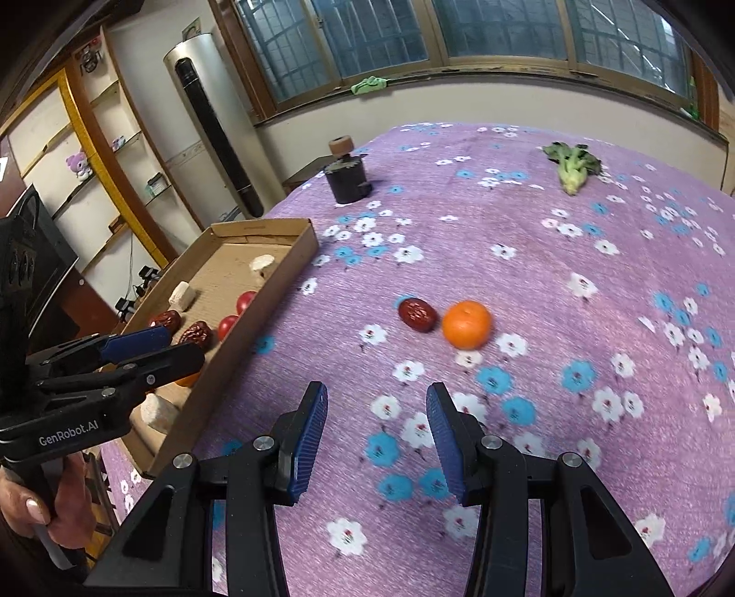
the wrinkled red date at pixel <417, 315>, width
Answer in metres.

Something like 0.022 metres.

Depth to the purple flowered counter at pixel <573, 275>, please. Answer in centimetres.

The purple flowered counter at pixel <573, 275> sits about 18.3 centimetres away.

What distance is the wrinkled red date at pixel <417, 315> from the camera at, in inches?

The depth is 7.8 inches.

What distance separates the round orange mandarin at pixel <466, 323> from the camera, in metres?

0.173 metres from the camera.

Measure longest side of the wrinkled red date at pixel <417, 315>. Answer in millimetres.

I make the wrinkled red date at pixel <417, 315> about 32 millimetres.

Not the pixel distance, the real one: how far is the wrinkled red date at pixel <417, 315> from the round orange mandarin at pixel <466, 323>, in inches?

approx 1.5 inches

